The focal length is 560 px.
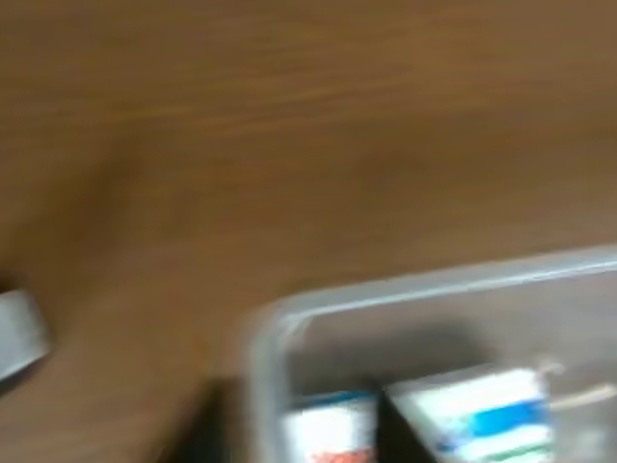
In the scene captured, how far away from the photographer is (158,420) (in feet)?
0.97

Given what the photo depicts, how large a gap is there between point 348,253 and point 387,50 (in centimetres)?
11.4

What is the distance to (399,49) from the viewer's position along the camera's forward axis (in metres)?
0.31

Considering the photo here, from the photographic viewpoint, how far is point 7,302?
27.5cm

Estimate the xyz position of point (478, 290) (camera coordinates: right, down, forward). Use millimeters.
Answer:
(94, 32, 310)

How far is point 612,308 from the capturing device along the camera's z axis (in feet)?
1.04

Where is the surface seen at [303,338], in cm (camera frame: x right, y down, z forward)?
(-0.3, 5.7, 30.2)

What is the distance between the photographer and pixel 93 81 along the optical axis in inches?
11.54

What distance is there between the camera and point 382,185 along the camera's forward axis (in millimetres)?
305

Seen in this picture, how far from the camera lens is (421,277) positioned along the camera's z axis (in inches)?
12.09

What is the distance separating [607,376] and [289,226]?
0.20 meters

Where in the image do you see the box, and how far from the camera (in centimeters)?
[483,422], 27.3 centimeters

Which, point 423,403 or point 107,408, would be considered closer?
point 423,403

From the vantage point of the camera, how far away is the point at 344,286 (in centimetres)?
30.4

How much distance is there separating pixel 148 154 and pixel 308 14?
0.380ft

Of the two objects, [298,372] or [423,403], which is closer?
[423,403]

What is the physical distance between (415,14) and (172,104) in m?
0.14

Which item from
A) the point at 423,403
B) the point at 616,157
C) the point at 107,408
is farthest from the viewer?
the point at 616,157
